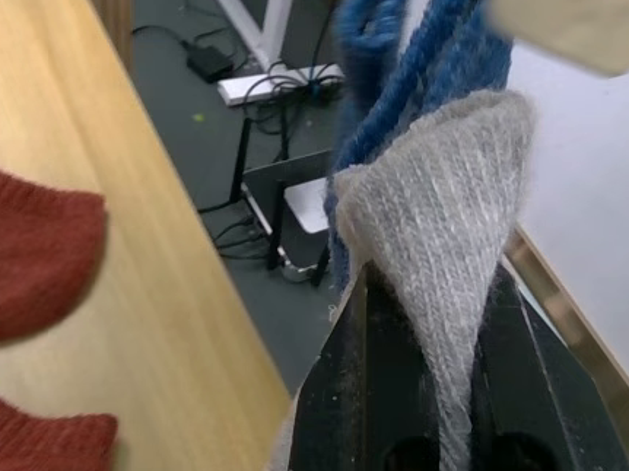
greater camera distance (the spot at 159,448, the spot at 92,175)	The spot at 92,175.
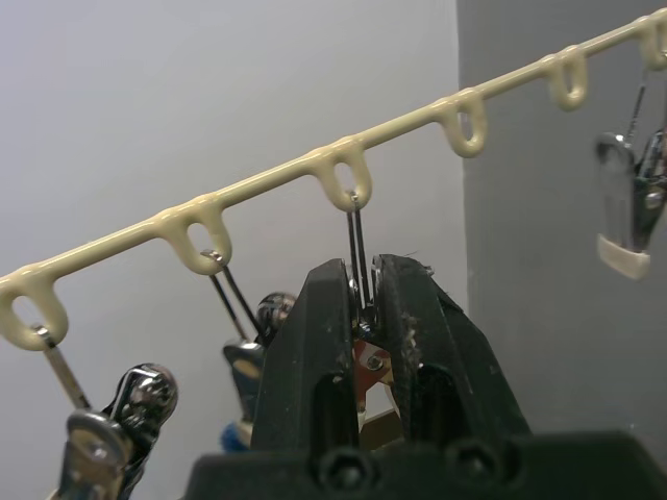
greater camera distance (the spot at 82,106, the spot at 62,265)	The spot at 82,106.
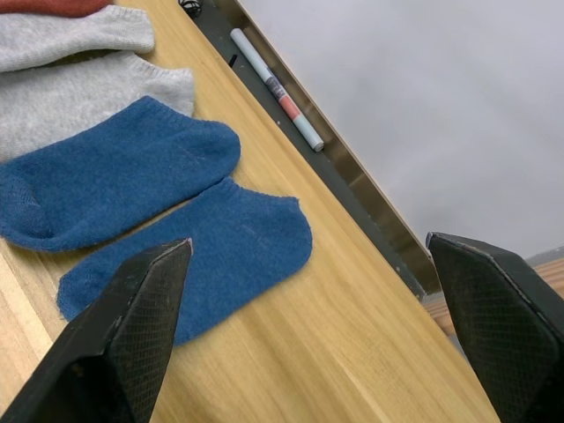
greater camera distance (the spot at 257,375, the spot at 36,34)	The spot at 36,34.
